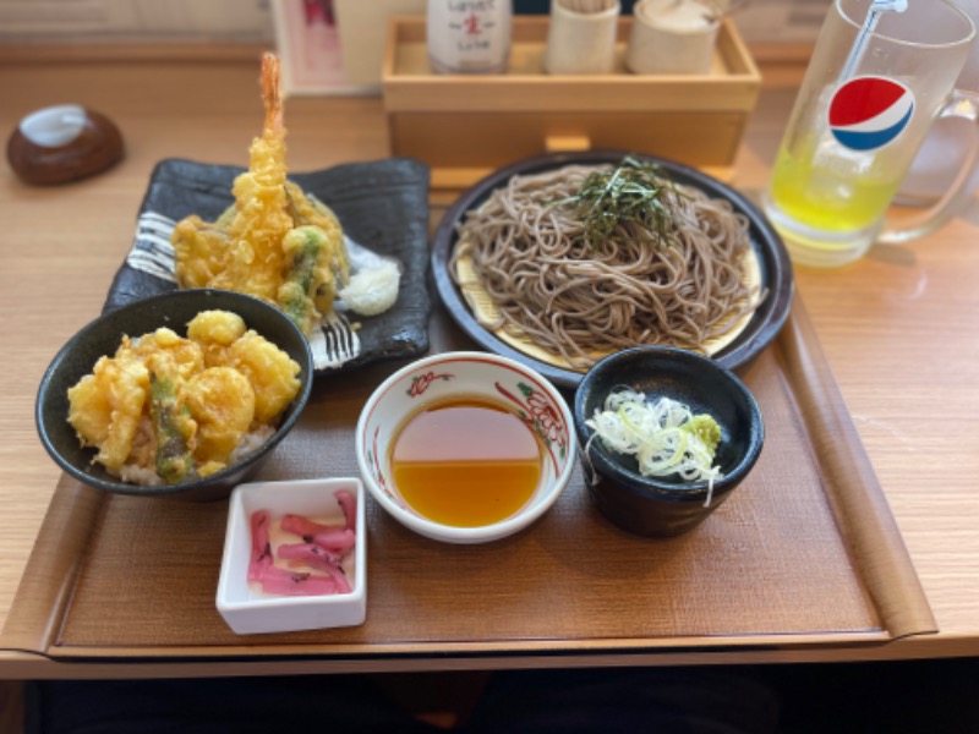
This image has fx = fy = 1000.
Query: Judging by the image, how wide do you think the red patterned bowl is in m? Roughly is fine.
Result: About 0.12 m, judging by the image.
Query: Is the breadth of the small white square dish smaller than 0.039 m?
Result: no
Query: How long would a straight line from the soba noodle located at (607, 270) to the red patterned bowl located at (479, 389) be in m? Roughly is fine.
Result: They're about 0.12 m apart.
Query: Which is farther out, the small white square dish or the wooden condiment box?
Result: The wooden condiment box is further.
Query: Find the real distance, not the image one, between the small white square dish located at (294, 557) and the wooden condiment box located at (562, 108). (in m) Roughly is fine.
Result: Looks like 0.37 m.
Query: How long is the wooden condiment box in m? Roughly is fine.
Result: Looks like 0.26 m.
